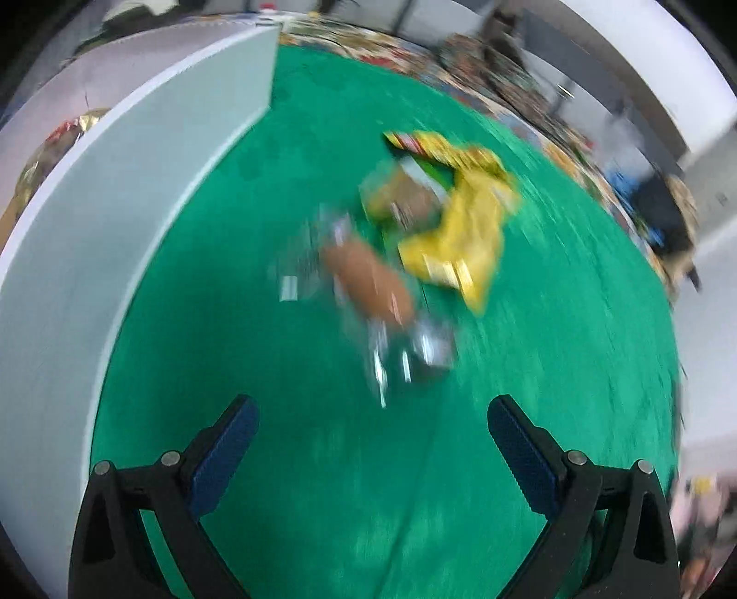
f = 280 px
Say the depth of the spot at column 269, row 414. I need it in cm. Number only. 14.2
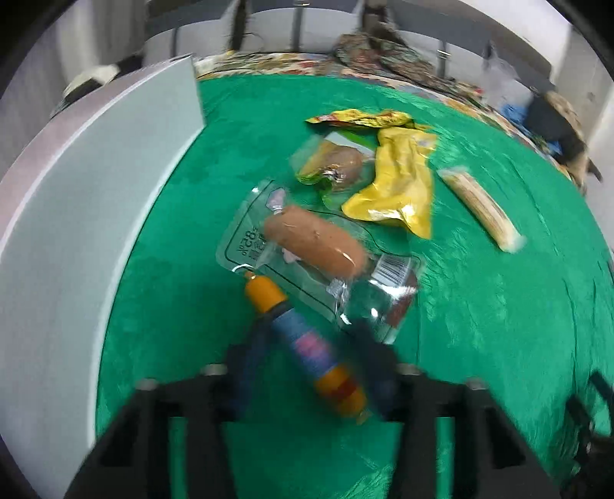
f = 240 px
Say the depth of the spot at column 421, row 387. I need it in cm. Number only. 6.7
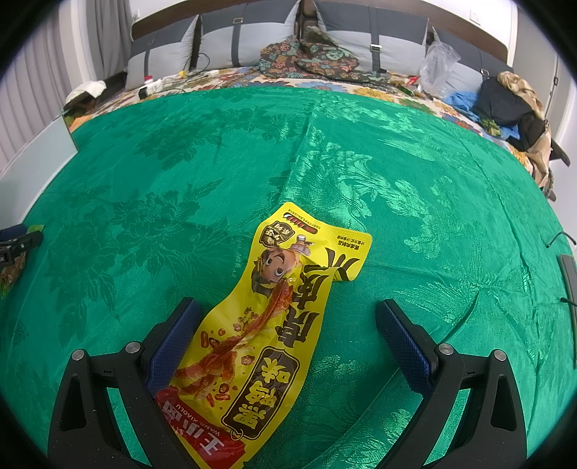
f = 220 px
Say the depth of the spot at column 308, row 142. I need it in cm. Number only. 21.2
